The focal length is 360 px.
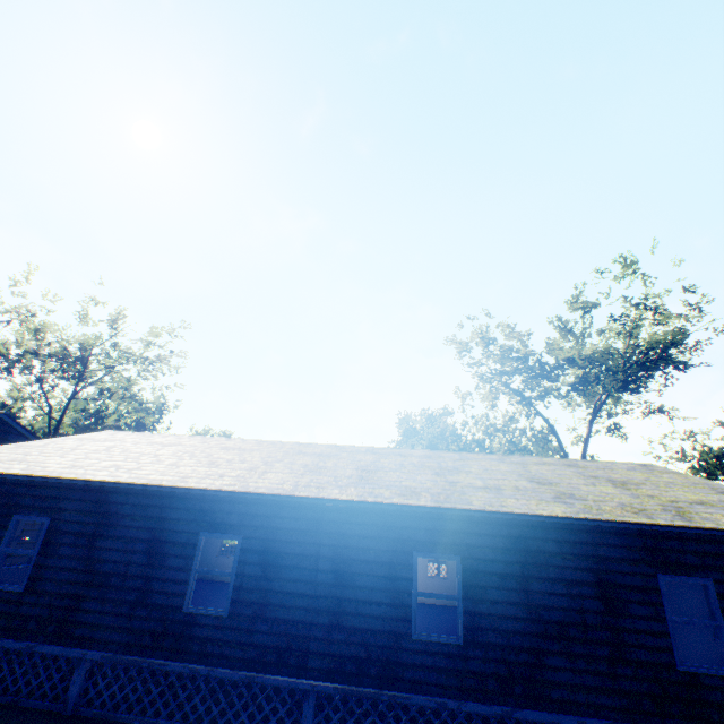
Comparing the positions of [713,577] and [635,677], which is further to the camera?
[713,577]

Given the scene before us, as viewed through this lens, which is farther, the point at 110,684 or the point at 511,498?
the point at 110,684

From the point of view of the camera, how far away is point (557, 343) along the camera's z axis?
28.9 meters

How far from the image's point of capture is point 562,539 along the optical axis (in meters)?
7.91

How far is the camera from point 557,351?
87.8ft

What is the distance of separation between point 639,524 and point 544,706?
388 centimetres

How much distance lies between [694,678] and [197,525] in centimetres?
1056

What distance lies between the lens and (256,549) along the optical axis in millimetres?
8359

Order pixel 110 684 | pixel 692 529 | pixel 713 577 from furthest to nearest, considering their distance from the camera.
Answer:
pixel 110 684 → pixel 713 577 → pixel 692 529

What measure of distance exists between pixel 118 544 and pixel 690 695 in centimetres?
1223

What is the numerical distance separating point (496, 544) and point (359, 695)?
400cm

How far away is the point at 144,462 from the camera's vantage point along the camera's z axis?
9852mm

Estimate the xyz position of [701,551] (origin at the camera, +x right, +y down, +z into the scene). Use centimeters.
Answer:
(713, 398, 760)

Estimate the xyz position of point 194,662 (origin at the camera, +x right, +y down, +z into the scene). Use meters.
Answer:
(-3.52, 6.30, 7.59)

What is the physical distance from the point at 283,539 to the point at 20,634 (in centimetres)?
613

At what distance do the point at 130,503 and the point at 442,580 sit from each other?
1346 cm

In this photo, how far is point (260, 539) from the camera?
845 cm

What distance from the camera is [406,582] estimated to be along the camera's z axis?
7840 mm

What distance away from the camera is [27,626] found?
814 cm

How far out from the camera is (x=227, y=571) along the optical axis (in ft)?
27.0

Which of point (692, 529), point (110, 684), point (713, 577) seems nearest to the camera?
point (692, 529)

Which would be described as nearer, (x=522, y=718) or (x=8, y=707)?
(x=522, y=718)

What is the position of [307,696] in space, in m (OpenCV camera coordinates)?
(-1.09, 6.65, 7.20)
